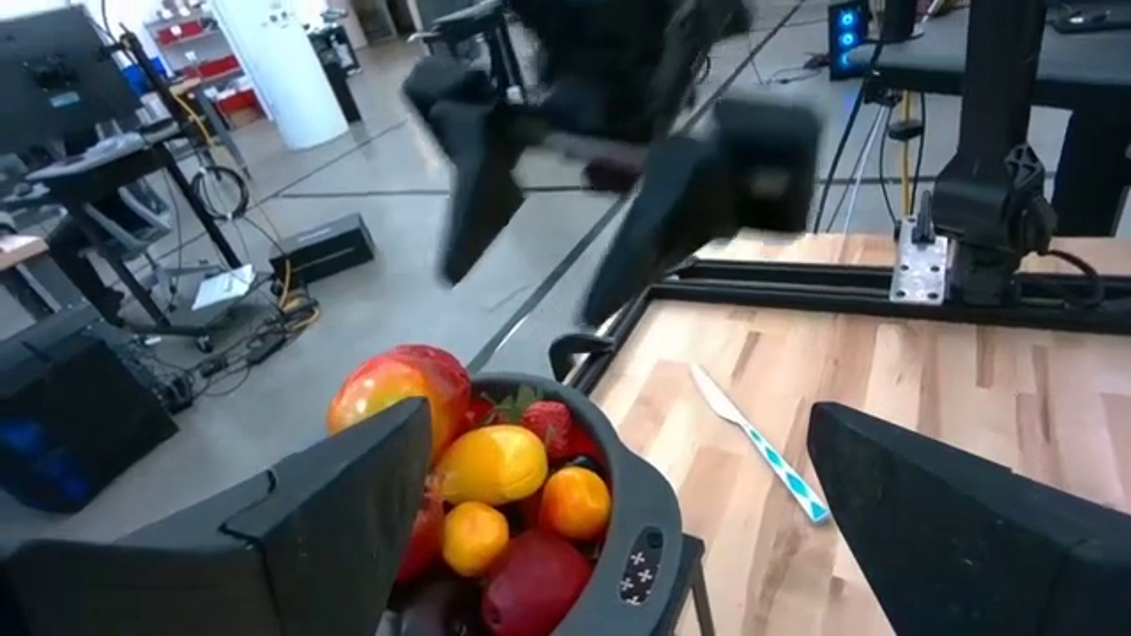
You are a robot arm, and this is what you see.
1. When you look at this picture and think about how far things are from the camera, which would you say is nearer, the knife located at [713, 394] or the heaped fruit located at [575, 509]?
the heaped fruit
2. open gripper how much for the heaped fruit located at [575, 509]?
0.031 m
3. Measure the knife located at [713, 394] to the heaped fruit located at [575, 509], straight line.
0.373 m
